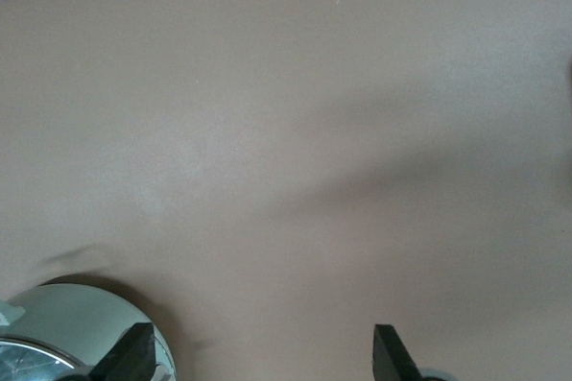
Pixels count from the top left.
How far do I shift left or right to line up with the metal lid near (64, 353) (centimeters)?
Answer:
Roughly 19.0 centimeters left for the metal lid near (64, 353).
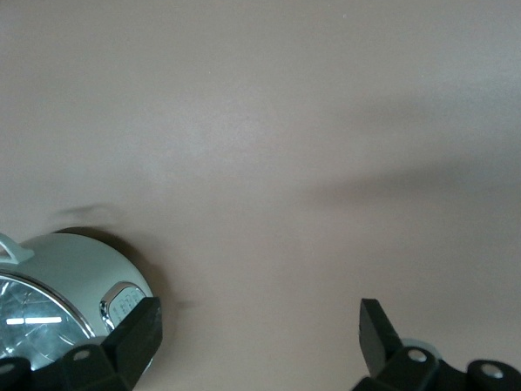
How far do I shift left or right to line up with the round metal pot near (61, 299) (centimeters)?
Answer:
Roughly 21.9 centimeters left for the round metal pot near (61, 299).
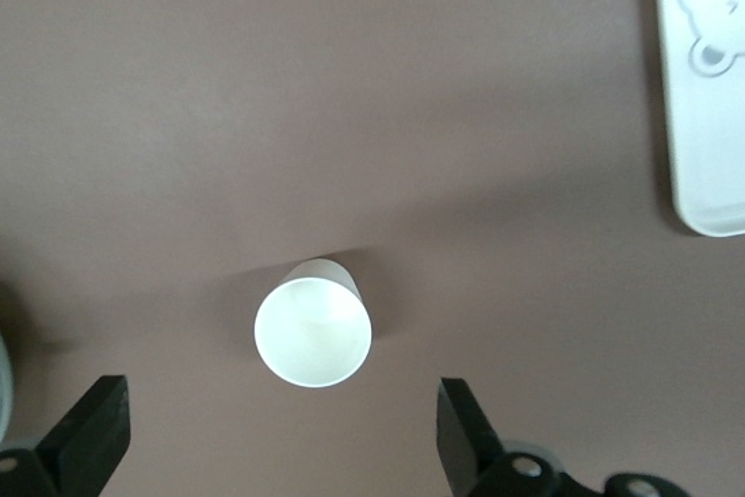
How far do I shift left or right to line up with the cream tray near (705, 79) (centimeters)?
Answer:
Roughly 28.9 centimeters right for the cream tray near (705, 79).
